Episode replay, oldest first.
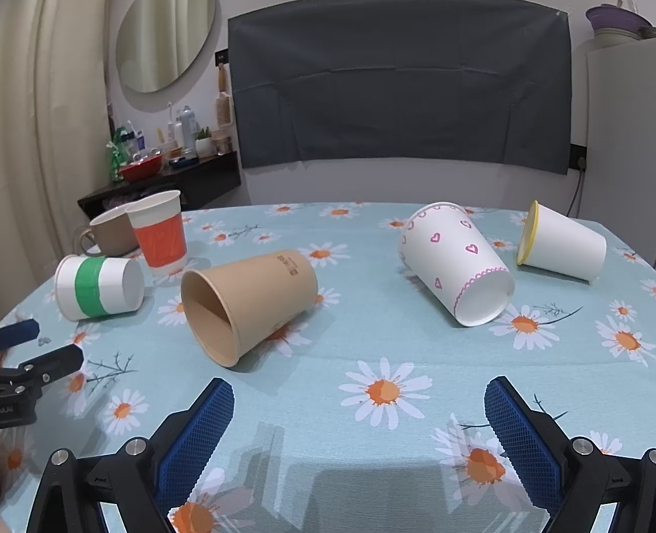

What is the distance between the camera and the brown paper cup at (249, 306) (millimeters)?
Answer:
That's 189 mm.
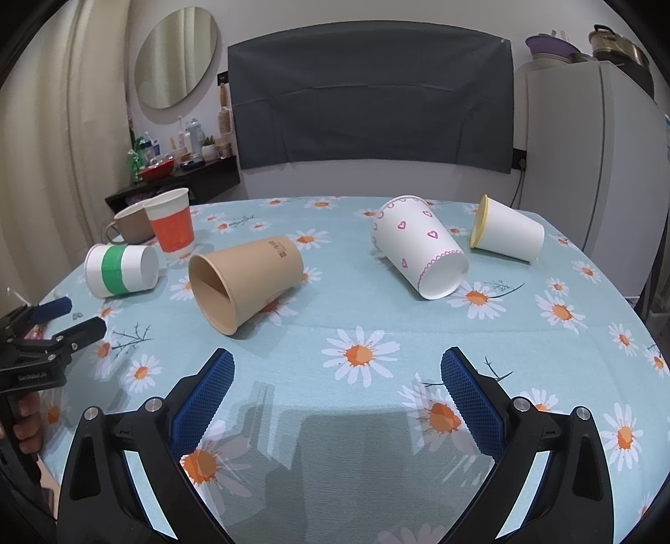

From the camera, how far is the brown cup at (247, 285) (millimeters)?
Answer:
About 182 mm.
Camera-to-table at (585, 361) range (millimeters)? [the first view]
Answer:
164 mm, roughly.
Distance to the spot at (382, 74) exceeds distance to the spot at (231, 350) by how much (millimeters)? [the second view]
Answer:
The spot at (382, 74) is 531 mm farther back.
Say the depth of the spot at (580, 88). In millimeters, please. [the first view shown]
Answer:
Somewhere near 657 mm.
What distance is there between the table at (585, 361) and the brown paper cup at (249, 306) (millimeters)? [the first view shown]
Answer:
Best guess: 242 mm.
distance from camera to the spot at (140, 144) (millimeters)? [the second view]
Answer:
About 914 mm from the camera.
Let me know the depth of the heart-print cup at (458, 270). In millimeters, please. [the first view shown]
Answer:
207 mm, roughly.
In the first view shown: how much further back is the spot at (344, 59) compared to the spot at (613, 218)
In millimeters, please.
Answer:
It's 244 mm farther away.
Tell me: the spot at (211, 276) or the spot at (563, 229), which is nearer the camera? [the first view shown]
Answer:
The spot at (211, 276) is in front.
